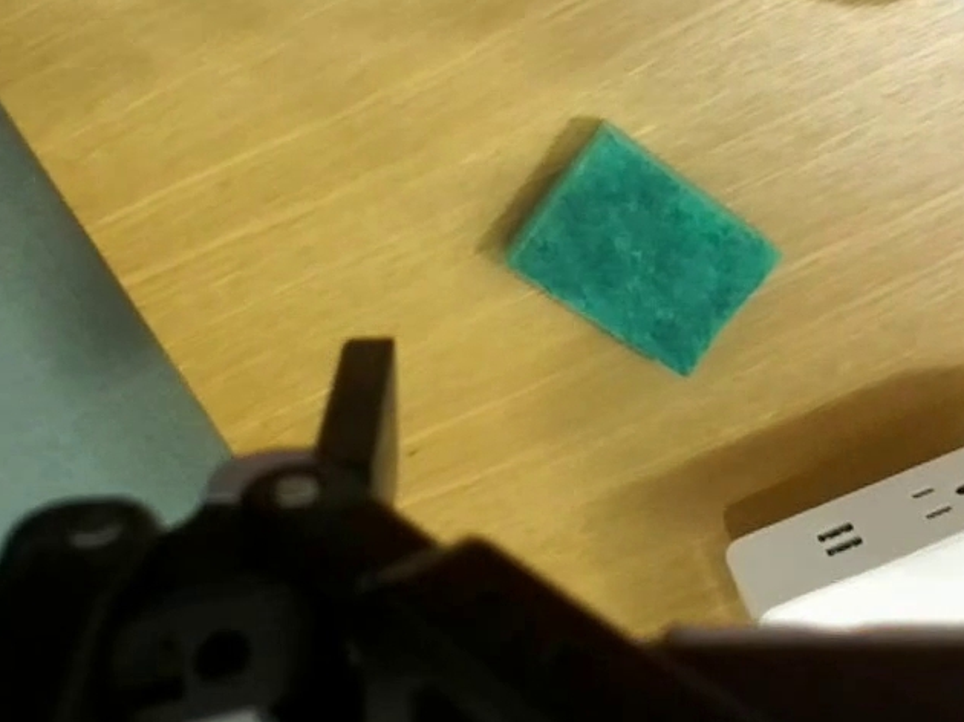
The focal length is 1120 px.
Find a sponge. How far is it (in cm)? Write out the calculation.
Pixel: (644, 253)
Endpoints: (582, 317), (684, 178)
Span in the image = √((684 - 582)² + (317 - 178)²) = 172 px
True span ≈ 6.2 cm
Distance from the camera = focal length × true span / span in the image = 1120 × 6.2 / 172 = 40.4 cm
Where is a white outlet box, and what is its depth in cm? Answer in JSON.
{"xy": [920, 562], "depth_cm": 38.6}
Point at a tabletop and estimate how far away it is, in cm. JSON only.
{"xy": [155, 52], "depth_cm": 38.7}
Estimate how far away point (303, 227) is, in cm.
40.9
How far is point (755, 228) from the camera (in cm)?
41.4
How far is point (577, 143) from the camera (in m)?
0.408
